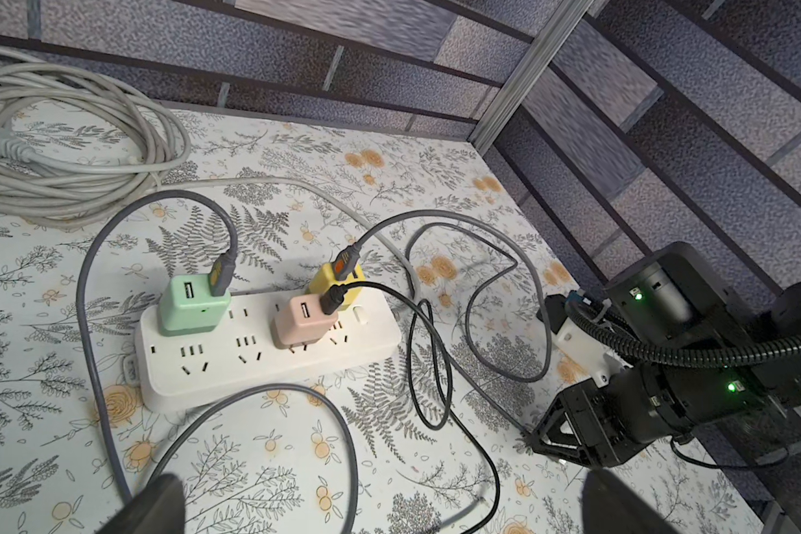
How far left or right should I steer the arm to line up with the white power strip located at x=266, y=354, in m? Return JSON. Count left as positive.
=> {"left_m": 0.091}
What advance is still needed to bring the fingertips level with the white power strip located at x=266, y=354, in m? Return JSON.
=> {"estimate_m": 0.218}
